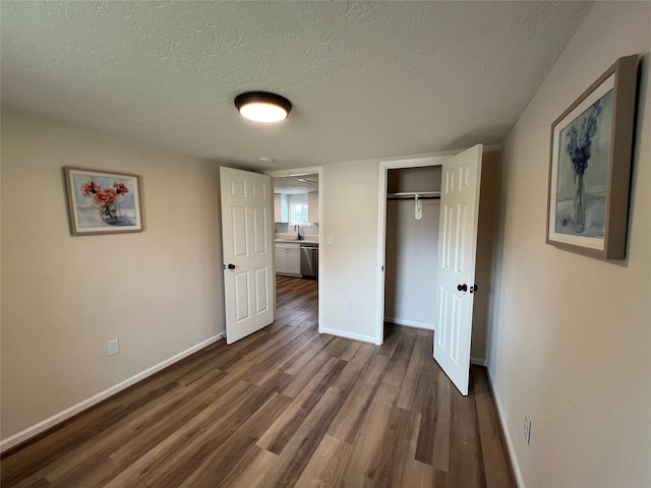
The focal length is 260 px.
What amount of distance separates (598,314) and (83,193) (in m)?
2.81

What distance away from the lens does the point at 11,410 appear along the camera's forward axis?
1610 millimetres

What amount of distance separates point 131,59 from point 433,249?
3.12m

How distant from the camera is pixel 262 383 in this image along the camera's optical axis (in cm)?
225

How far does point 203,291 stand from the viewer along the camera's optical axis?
9.40 feet

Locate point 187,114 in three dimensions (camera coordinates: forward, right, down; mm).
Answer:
(1632, -865, -814)

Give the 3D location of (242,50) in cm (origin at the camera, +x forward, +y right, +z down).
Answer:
(102, -33, -76)

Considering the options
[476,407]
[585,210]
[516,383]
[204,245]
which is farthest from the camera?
[204,245]

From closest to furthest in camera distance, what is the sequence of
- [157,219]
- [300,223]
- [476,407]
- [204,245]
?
[476,407] < [157,219] < [204,245] < [300,223]

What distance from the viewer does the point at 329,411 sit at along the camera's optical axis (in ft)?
6.35

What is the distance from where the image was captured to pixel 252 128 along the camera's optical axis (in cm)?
187

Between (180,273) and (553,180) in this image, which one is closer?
(553,180)

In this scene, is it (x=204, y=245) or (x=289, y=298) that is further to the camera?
(x=289, y=298)

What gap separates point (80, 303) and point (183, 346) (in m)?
1.04

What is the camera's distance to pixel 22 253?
161 cm

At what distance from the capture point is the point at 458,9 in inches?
32.2

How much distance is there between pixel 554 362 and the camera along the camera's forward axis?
3.40 feet

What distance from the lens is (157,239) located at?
237 cm

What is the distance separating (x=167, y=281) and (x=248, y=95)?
1946 mm

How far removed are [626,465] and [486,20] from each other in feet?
4.29

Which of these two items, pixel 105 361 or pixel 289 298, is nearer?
pixel 105 361

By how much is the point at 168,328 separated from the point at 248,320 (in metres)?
0.88

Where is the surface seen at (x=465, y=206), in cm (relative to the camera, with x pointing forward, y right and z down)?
(207, 111, -30)
